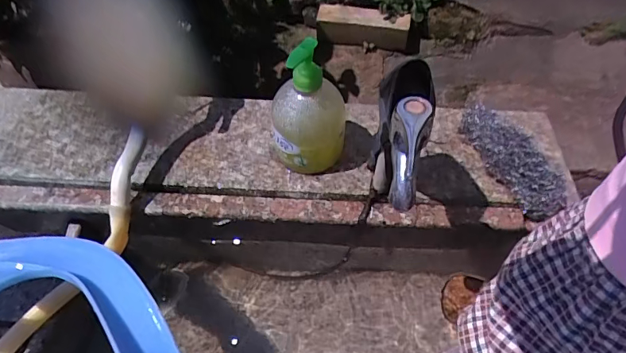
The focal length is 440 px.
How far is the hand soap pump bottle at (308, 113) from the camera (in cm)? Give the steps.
Opposite edges: (308, 37), (308, 174)
Actual span ≈ 15.4 cm
Span in the image = 174 - 37 = 137 px
Distance from the camera = focal length * actual span / span in the image = 440 * 15.4 / 137 = 49.5 cm
